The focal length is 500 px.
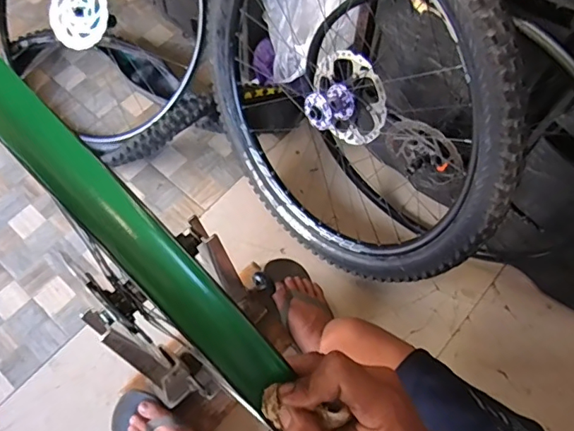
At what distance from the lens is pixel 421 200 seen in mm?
1143

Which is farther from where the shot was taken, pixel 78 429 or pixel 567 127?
pixel 78 429

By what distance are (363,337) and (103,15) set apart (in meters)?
0.95

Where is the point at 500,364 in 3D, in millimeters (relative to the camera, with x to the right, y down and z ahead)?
(442, 309, 1042)

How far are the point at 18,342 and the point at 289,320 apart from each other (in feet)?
1.93

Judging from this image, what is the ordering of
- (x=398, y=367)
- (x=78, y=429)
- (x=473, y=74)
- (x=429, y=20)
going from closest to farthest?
(x=398, y=367) → (x=473, y=74) → (x=429, y=20) → (x=78, y=429)

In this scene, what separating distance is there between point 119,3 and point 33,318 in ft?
3.07

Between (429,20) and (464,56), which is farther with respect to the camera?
(429,20)

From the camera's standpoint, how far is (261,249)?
1.15 meters

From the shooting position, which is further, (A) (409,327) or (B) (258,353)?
(A) (409,327)

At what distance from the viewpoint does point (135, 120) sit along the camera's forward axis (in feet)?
4.31

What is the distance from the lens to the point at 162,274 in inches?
11.44

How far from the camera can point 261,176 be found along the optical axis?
1.14m

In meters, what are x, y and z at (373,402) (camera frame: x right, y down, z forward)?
(0.053, 0.113, 0.307)

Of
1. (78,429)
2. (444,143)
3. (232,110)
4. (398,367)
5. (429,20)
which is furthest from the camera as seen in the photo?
(232,110)

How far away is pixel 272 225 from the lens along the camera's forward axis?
1.15m

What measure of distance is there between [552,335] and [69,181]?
1074 mm

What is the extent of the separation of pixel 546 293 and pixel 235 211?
2.353 feet

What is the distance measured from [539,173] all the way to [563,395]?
490 millimetres

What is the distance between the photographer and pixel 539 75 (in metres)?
0.72

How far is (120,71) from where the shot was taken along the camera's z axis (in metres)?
1.33

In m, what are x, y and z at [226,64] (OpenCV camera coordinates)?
(-0.131, -0.326, 1.068)

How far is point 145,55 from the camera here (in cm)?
125.7
